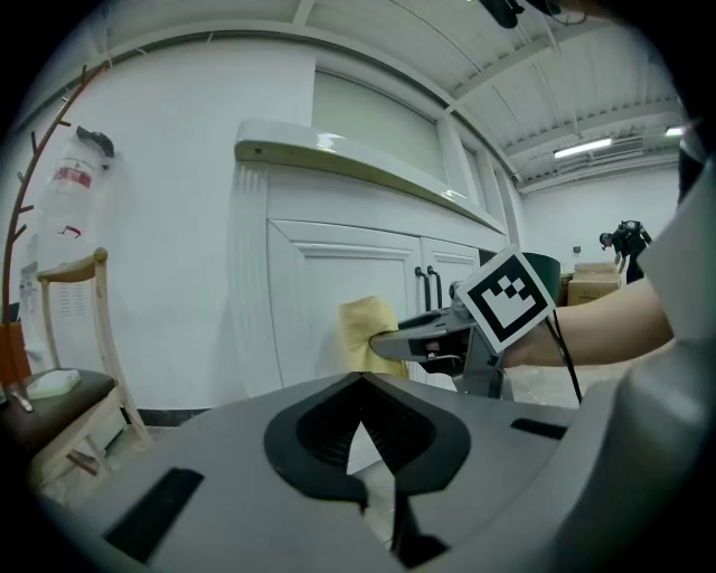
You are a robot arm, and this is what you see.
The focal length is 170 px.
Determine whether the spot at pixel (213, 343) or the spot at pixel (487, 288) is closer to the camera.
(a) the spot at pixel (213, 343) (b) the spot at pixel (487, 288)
(b) the spot at pixel (487, 288)
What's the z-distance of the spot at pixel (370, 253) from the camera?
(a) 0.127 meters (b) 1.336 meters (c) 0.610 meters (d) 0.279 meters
(d) 0.279 meters
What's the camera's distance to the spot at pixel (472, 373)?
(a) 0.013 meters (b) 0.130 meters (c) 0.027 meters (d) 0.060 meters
(b) 0.130 meters
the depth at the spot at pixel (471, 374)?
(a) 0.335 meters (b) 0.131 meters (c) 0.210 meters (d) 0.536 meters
(b) 0.131 meters
